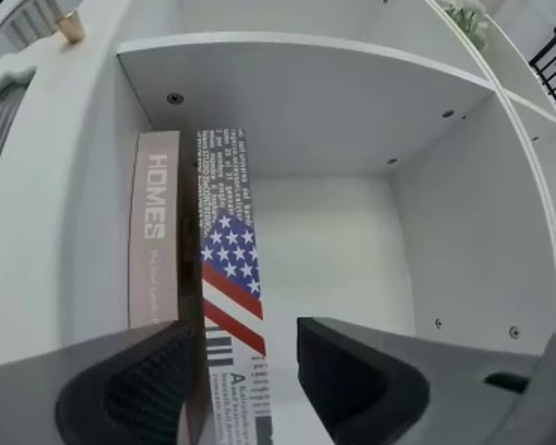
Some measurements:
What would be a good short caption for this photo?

Gripper at books in a white shelf

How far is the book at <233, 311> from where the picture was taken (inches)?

5.1 inches

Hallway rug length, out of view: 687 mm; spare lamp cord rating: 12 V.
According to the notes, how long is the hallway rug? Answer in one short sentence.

The hallway rug is 687 mm long.

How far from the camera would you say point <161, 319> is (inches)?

5.4 inches

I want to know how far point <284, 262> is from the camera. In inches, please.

13.2 inches

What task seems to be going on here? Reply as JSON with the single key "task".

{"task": "picking up or placing a book in a shelf compartment"}

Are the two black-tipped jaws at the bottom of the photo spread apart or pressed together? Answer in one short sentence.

The jaws are spread apart.

